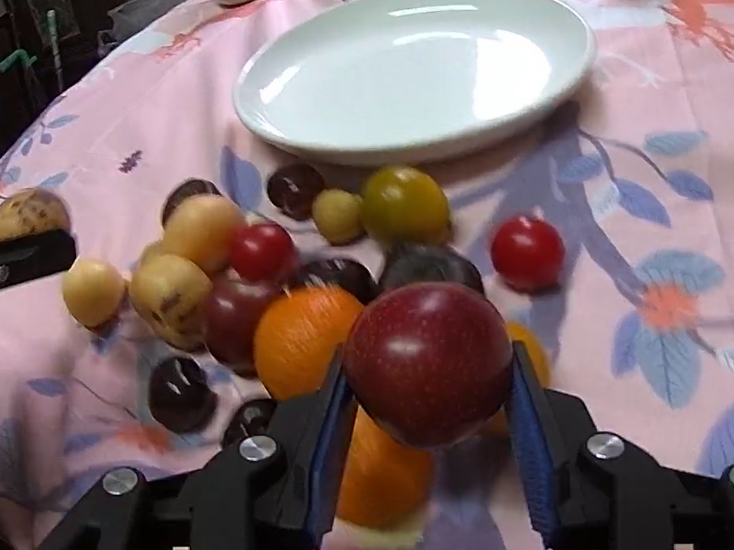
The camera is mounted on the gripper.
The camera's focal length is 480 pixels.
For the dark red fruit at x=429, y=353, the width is 4 cm.
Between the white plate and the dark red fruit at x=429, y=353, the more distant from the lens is the white plate.
